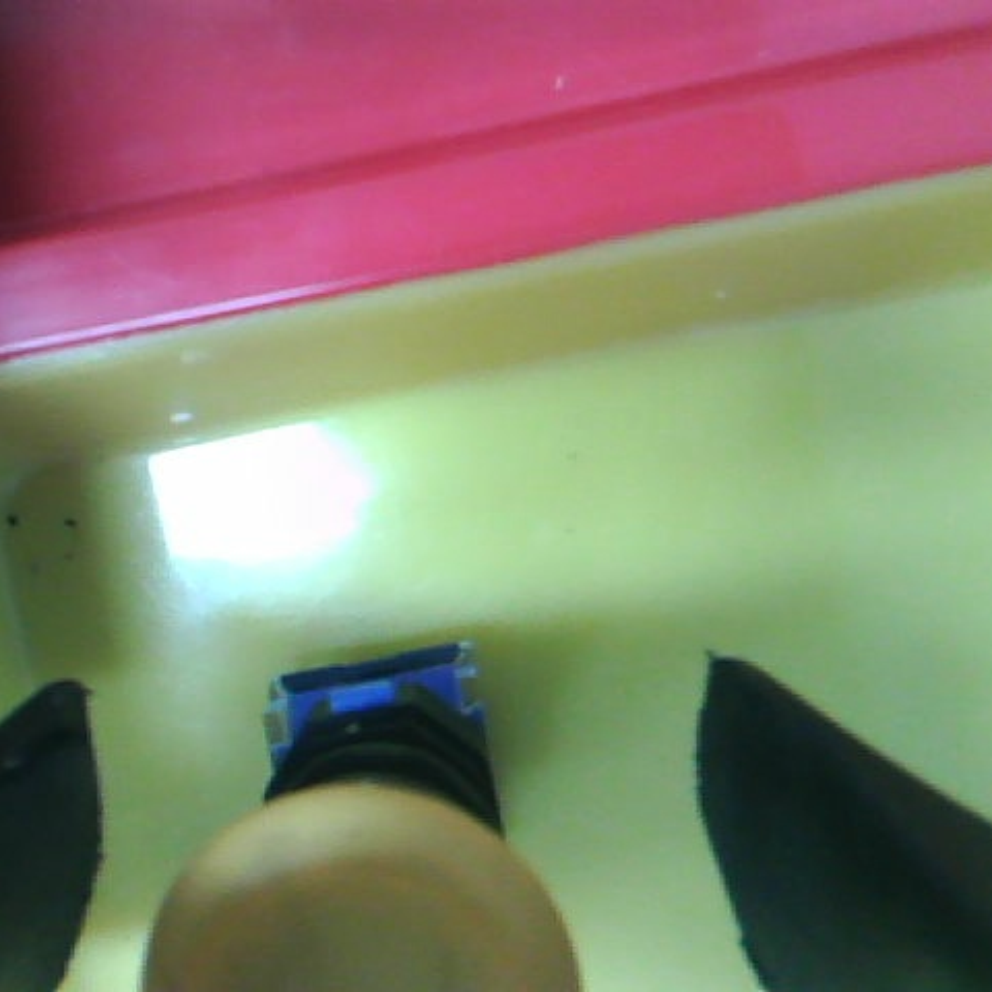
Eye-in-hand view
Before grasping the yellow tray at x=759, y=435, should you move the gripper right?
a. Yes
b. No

a. Yes

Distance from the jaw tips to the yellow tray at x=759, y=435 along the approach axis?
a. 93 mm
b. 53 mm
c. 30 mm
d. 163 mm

b. 53 mm

